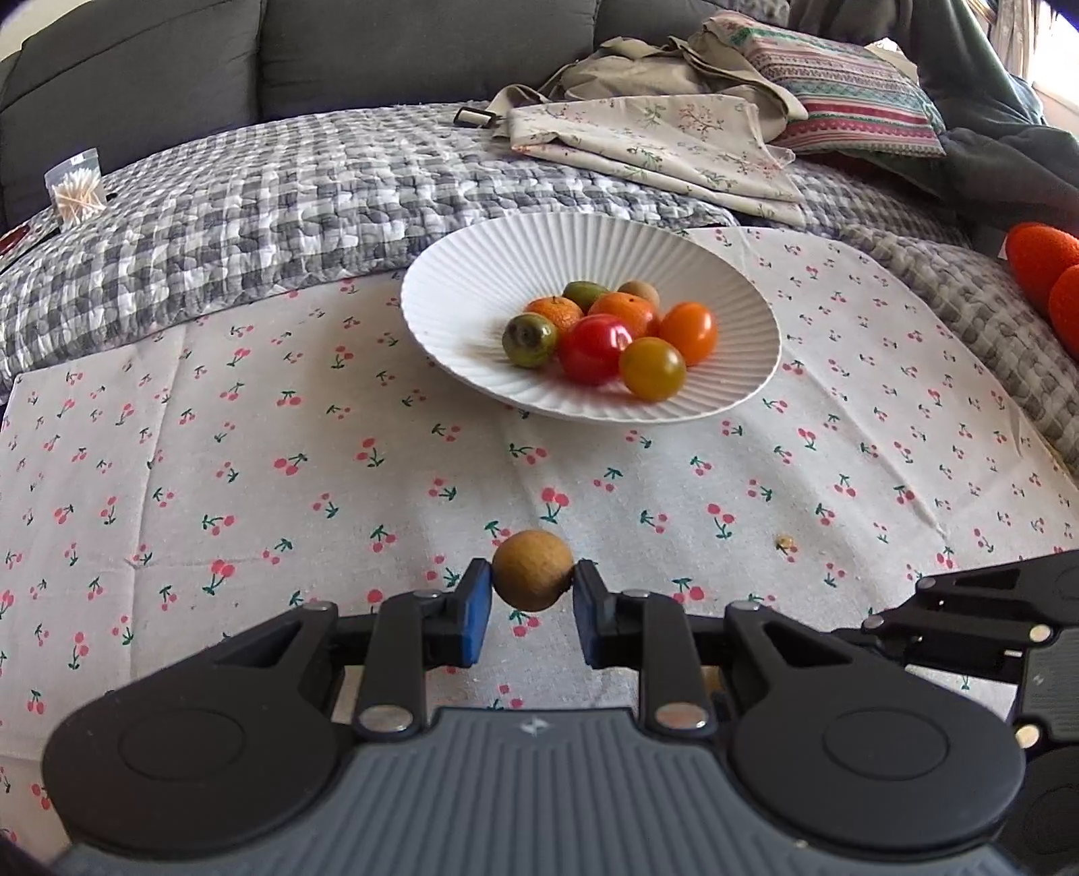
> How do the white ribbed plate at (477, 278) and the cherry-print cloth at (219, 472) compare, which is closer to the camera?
the cherry-print cloth
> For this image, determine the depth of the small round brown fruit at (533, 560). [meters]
0.147 meters
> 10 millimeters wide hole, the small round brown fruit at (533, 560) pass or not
no
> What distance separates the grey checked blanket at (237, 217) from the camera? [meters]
0.301 meters
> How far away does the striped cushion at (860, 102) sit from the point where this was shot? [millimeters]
450 millimeters
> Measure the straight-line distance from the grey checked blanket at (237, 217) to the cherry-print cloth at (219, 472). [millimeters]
216 millimeters
